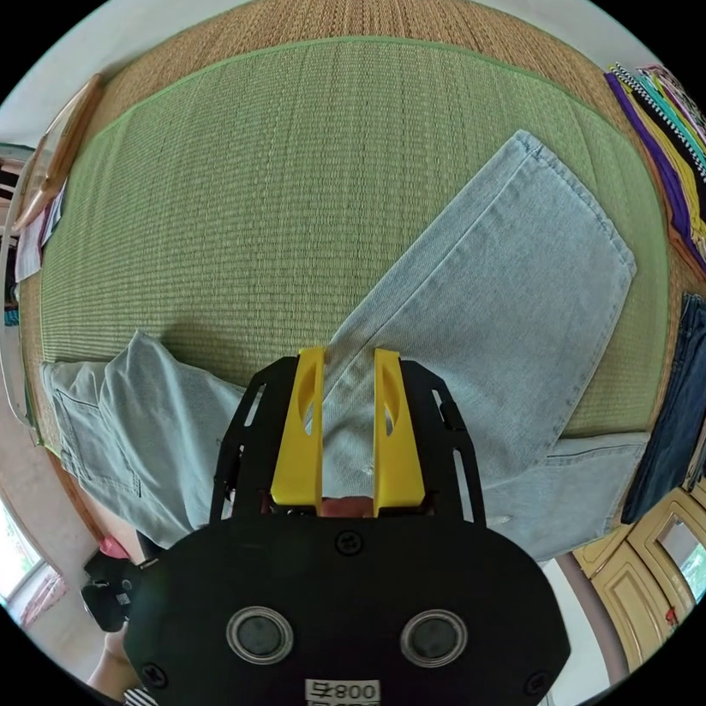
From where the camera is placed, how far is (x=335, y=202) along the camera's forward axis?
17.9cm

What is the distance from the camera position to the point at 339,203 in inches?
7.05

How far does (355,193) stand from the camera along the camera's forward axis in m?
0.180

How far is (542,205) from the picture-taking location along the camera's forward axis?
176mm

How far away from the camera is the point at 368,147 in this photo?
0.185 meters

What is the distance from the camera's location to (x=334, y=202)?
0.179 m

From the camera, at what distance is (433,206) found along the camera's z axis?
0.188 metres
